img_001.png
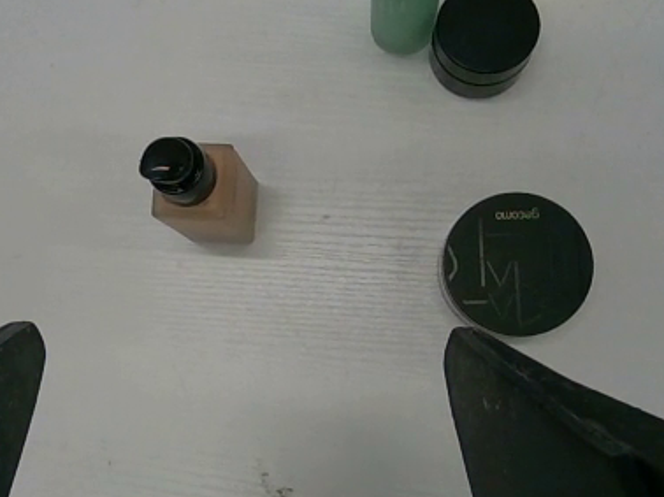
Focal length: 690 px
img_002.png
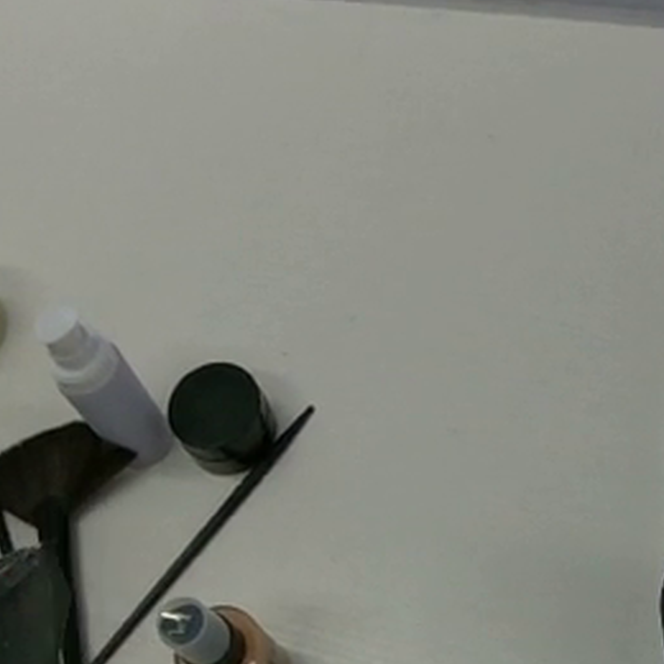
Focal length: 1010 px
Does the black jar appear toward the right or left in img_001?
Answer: Right
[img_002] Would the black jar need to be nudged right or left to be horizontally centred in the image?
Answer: Right
